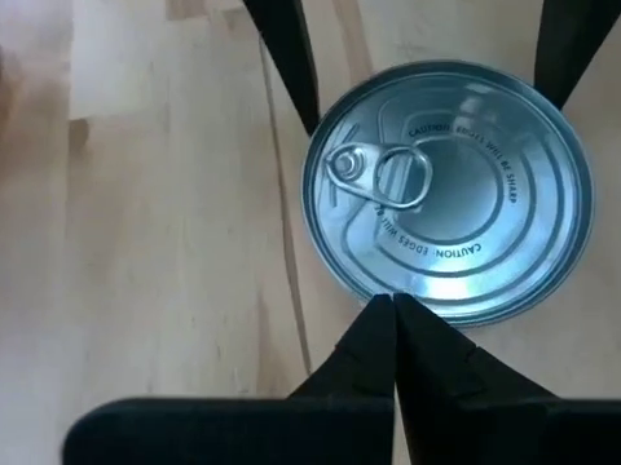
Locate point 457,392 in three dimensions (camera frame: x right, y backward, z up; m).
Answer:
(0.021, -0.058, -0.023)

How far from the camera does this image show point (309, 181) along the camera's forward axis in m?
0.129

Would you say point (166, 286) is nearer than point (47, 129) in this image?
Yes

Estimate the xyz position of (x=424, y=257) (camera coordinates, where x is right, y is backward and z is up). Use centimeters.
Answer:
(3.3, -11.8, -0.7)

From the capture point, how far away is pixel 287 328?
14.6 centimetres

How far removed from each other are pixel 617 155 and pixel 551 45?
0.055m

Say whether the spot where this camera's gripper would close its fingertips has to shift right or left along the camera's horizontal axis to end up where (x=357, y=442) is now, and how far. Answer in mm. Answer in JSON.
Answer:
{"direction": "left", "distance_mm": 18}

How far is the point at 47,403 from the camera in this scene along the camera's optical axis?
0.150 m

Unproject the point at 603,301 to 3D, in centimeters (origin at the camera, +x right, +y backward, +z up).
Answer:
(10.0, -13.2, -2.4)

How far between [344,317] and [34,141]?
0.488 ft

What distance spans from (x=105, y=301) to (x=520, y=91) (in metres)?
0.160

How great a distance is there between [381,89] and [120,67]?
0.122m

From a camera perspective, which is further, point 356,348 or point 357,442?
point 356,348

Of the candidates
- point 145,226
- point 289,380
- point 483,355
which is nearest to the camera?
point 483,355

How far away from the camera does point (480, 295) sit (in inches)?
4.39

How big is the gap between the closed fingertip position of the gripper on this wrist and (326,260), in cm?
2.4

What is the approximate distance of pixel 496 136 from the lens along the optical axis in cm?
12.6

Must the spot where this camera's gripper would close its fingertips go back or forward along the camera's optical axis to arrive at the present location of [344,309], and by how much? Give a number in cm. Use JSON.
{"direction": "forward", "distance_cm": 3.7}

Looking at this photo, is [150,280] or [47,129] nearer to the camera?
[150,280]

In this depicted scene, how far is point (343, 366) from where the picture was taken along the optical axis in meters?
0.067

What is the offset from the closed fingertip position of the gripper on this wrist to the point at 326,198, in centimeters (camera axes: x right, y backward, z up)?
(-1.7, -2.0, 3.1)

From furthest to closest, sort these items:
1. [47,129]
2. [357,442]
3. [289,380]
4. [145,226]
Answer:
1. [47,129]
2. [145,226]
3. [289,380]
4. [357,442]

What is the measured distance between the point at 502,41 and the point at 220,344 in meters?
0.165

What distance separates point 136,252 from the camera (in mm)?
163

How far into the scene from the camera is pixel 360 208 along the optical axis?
125mm

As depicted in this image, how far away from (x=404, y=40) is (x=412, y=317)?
13.5 cm

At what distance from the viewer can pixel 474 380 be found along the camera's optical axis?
0.060 m
